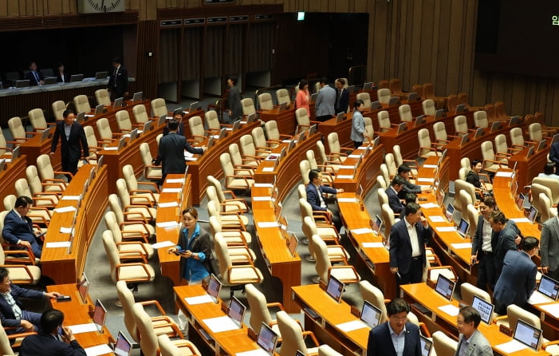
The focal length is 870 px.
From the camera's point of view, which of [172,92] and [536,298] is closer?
[536,298]

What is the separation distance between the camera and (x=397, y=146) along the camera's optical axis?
49.4ft

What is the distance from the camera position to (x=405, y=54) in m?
22.4

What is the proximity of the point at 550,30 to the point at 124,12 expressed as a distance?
948 cm

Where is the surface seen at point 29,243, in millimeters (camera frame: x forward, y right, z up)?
(9449, -2707, -712)

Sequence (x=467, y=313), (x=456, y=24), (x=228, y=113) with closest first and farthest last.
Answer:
(x=467, y=313) → (x=228, y=113) → (x=456, y=24)

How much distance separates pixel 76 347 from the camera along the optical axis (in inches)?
261

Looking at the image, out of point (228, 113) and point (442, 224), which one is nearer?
point (442, 224)

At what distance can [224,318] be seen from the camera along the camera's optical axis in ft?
26.1

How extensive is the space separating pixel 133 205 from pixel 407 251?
4.33m

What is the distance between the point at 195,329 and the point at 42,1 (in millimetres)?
11819

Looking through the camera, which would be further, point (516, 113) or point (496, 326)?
point (516, 113)

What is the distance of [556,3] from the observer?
1898 centimetres

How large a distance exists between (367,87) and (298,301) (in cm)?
1261

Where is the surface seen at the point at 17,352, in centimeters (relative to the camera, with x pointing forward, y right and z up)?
(721, -217, -144)

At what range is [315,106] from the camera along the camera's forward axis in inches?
706

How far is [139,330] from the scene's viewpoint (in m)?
7.71

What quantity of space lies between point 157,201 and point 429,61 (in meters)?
12.1

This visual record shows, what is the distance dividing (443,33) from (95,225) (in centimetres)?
1240

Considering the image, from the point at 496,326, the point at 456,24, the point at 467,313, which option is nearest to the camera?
the point at 467,313

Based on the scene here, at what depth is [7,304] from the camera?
7.46 meters

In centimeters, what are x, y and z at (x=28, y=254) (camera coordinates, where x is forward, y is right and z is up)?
(944, -271, -82)

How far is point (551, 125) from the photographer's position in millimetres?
20443
